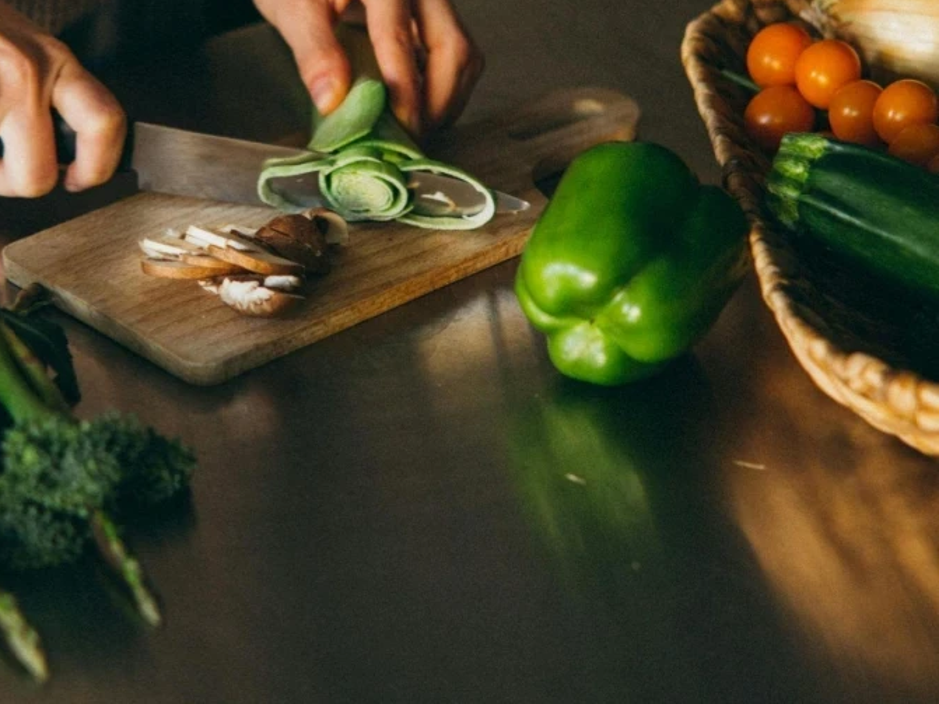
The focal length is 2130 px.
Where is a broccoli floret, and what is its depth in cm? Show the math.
Position in the image: (95, 463)
Opposite edges: (3, 458), (192, 469)
Span in pixels = √((192 - 3)² + (469 - 458)²) = 189 px
True span ≈ 6.4 cm
Distance from the camera = focal length · true span / span in pixels = 2130 · 6.4 / 189 = 72.1 cm
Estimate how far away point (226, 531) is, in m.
0.766
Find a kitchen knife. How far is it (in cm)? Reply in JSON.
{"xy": [158, 156], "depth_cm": 97.0}
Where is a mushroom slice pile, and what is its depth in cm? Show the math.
Position in the image: (251, 259)
Opposite edges: (144, 268), (346, 240)
Span in pixels = √((346 - 144)² + (268 - 240)²) = 204 px
True span ≈ 8.6 cm
Distance from the camera = focal length · true span / span in pixels = 2130 · 8.6 / 204 = 89.8 cm
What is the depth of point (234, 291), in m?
0.878
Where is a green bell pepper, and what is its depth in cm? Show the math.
Position in the image: (630, 262)
Opposite edges: (566, 374), (683, 164)
Span in pixels = √((683 - 566)² + (374 - 164)²) = 240 px
True span ≈ 9.3 cm
Distance from the camera = focal length · true span / span in pixels = 2130 · 9.3 / 240 = 82.5 cm
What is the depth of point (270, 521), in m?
0.772
